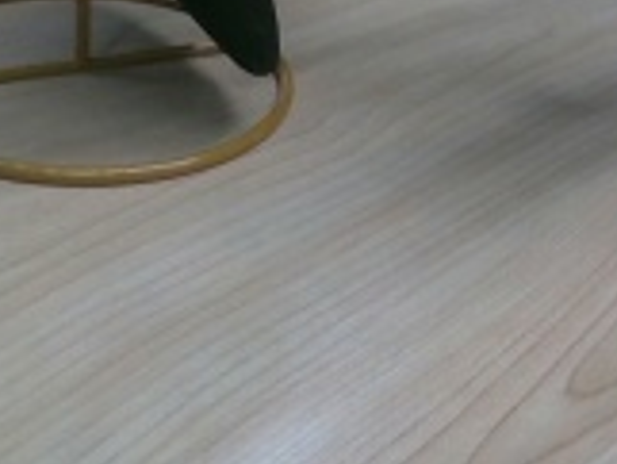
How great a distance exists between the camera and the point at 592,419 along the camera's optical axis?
209mm

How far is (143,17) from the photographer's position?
36.3 cm

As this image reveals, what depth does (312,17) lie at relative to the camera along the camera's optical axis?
0.390 m

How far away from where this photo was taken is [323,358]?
211 millimetres

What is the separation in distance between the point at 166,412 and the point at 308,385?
0.036m

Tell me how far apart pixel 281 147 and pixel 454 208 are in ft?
0.202

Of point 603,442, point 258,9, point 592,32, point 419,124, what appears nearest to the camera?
point 603,442

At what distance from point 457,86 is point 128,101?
0.135 metres

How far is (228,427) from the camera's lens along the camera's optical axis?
0.614 ft

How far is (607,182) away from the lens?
30.4 centimetres

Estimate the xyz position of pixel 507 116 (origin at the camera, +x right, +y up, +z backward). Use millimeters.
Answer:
(75, 44, -335)

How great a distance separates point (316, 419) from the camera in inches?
7.63

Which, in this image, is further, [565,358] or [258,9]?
[258,9]

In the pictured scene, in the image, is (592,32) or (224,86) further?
(592,32)

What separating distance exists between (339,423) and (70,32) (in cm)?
22.3

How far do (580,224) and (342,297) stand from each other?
0.093 meters

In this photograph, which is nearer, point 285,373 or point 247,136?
point 285,373

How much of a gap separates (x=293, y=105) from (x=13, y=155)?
10.7 centimetres

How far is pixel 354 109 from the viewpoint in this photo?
1.053 ft

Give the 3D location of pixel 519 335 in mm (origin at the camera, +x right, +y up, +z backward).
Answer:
(55, -28, -230)

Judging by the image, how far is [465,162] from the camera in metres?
0.301

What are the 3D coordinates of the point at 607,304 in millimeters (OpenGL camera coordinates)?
(83, -21, -247)

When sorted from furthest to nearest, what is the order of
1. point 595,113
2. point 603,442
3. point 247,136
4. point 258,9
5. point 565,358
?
point 595,113 > point 247,136 > point 258,9 > point 565,358 > point 603,442
